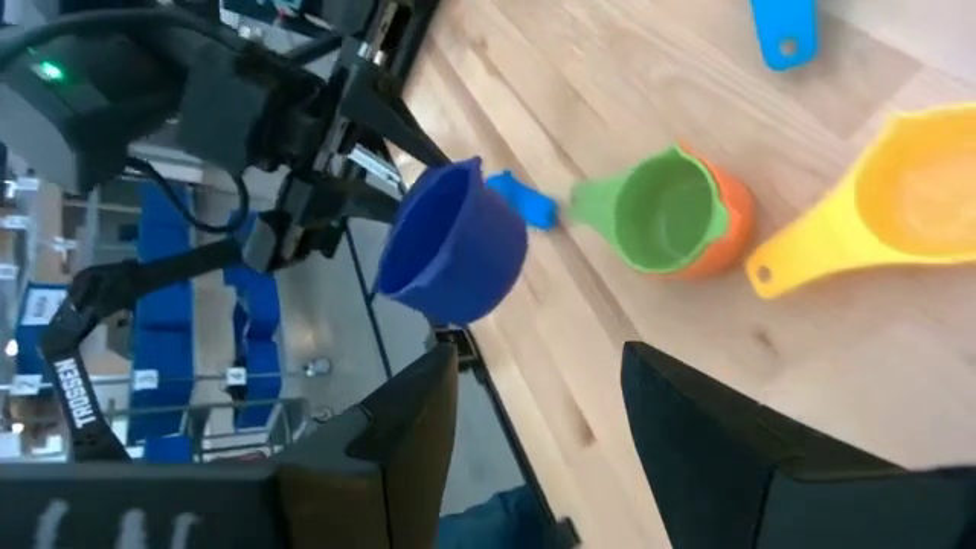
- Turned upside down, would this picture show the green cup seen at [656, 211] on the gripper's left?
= yes
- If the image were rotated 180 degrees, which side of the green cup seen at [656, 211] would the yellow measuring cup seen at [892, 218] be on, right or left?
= left
